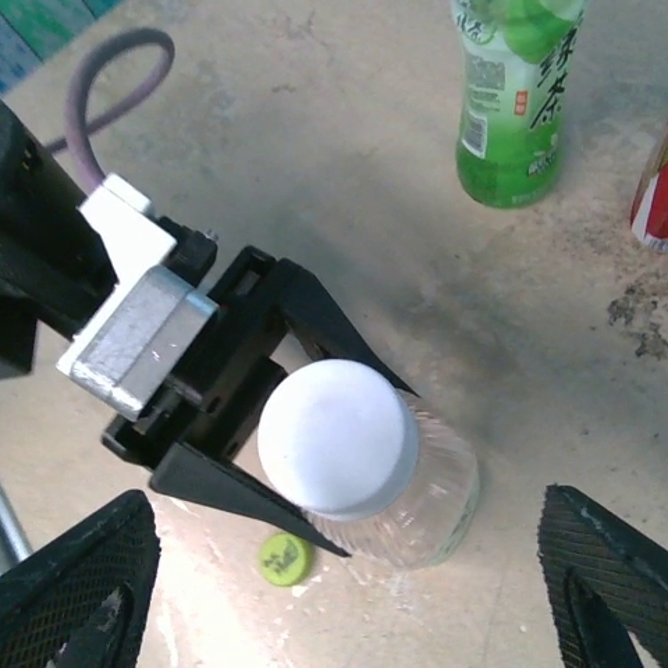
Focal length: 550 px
Suppose someone at the camera is told the white cap located at x=337, y=430 is leftward of the green bottle located at x=517, y=41. Were they told the truth?
Answer: Yes
If the green bottle located at x=517, y=41 were shoved to the left across the picture, would it head toward the edge or the middle?
Answer: The middle
Advising a photographer using on-camera flash on two matching objects: which risks being underexposed, the white cap located at x=337, y=430 or the green bottle located at x=517, y=41?
Answer: The green bottle
Plotting raw top-origin pixel (x, y) centers on a standard y-up chart, which point sits nearer the chart's bottom, the white cap located at x=337, y=430 or the green bottle located at x=517, y=41?
Answer: The green bottle
If this photo were turned upside down, which would then appear higher in it: the yellow-green cap located at x=285, y=555 or the white cap located at x=337, y=430?
Answer: The yellow-green cap
